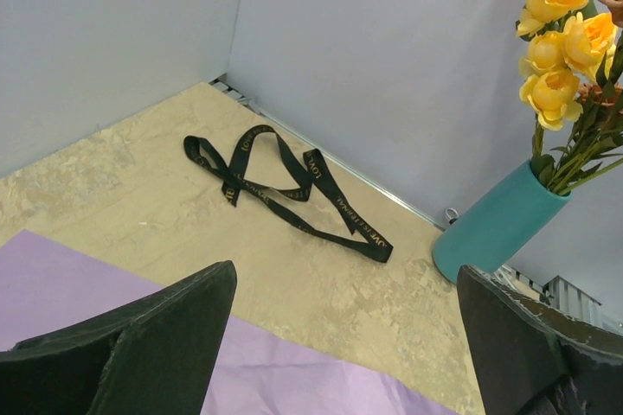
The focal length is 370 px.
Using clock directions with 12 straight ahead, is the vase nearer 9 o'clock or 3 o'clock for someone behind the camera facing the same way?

3 o'clock.

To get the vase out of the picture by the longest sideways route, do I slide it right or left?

Left.

